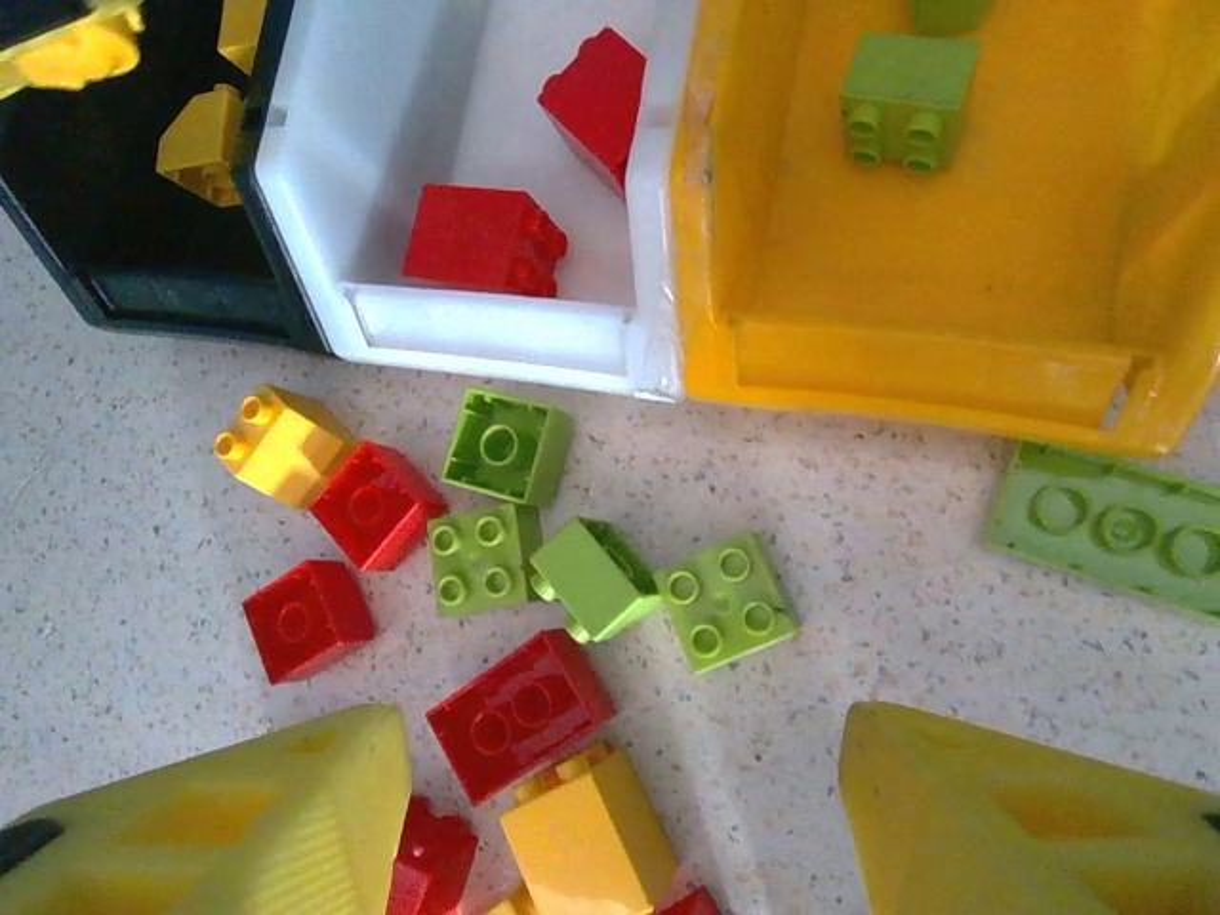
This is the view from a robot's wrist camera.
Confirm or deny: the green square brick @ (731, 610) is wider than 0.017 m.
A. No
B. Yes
B. Yes
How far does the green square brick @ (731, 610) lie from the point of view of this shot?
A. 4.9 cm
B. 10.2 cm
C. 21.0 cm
C. 21.0 cm
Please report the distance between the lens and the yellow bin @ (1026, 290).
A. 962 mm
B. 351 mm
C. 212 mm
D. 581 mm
C. 212 mm
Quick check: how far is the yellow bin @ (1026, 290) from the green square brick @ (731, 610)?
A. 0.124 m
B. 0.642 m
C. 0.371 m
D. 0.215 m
A. 0.124 m
